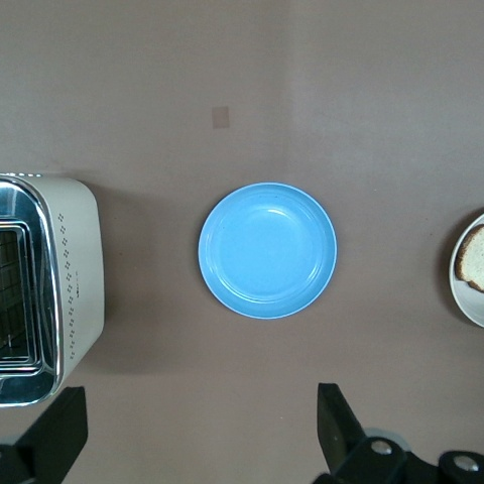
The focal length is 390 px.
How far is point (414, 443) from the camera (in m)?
0.64
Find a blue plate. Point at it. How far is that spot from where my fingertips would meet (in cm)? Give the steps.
Where the fingertips would meet: pixel (204, 394), depth ≈ 16.4 cm
Blue plate: pixel (267, 251), depth ≈ 57.6 cm
Ahead = object depth - fingertip depth = 57.6 - 16.4 = 41.2 cm
Right of the fingertips ≈ 6.7 cm
Down from the fingertips ≈ -5.5 cm
Total distance = sqrt(ahead^2 + right^2 + down^2) = sqrt(41.2^2 + 6.7^2 + (-5.5)^2) = 42.1 cm
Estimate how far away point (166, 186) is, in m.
0.56
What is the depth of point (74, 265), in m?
0.45
